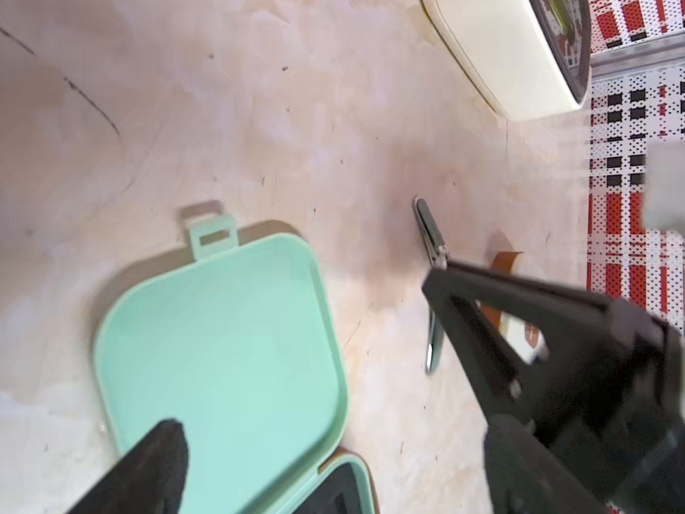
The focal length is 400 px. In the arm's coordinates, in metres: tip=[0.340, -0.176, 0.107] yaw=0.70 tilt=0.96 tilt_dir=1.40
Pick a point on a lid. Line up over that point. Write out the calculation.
Lid: pixel (215, 346)
Where the gripper would land: (165, 368)
Offset right in the picture ≈ 0.022 m
Offset up in the picture ≈ 0.004 m
Picture right, in the arm's axes = (cos(yaw), sin(yaw)) = (cos(0.70), sin(0.70)) = (0.765, 0.644)
Picture up, in the arm's axes = (-sin(yaw), cos(yaw)) = (-0.644, 0.765)
Move = offset right * picture right + offset up * picture up = 0.022 * (0.765, 0.644) + 0.004 * (-0.644, 0.765) = (0.014, 0.017) m
New position = tip + move = (0.340, -0.176) + (0.014, 0.017) = (0.354, -0.159) m
Distance to move = sqrt(0.014^2 + 0.017^2) = 0.022 m
Already lined up (within 0.02 m)? 0.022 >= 0.02, so no
